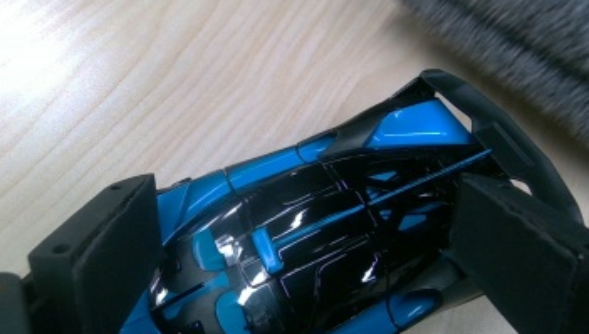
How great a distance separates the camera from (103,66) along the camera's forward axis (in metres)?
0.157

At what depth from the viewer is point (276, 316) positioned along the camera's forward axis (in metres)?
0.088

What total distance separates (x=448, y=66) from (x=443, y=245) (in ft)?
0.364

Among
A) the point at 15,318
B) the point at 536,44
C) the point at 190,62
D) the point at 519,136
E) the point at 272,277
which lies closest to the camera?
the point at 15,318

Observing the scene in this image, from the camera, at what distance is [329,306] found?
0.090 m

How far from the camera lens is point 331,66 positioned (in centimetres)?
17.0

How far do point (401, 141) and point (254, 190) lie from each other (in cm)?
5.0

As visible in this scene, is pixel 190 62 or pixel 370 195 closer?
pixel 370 195

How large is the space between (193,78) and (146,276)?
102 mm

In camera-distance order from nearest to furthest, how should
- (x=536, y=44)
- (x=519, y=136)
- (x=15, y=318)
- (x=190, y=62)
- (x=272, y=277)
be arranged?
(x=15, y=318) < (x=272, y=277) < (x=519, y=136) < (x=536, y=44) < (x=190, y=62)

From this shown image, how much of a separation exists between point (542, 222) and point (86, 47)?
18.0cm

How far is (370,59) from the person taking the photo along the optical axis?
17.5 cm

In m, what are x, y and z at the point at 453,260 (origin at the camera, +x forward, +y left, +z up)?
(0.095, -0.040, -0.024)

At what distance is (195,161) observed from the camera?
13.9 centimetres

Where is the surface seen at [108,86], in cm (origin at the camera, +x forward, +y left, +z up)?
(15.1, 8.0, 3.5)

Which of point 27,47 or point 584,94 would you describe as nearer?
point 584,94

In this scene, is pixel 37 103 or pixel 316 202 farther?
pixel 37 103

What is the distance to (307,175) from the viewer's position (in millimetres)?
104

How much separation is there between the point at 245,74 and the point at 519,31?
10.7 cm

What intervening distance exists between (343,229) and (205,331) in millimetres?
43

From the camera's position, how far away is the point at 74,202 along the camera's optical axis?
0.125 metres

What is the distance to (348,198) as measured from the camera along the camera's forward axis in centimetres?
9.8

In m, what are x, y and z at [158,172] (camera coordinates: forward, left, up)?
(0.135, 0.052, -0.002)
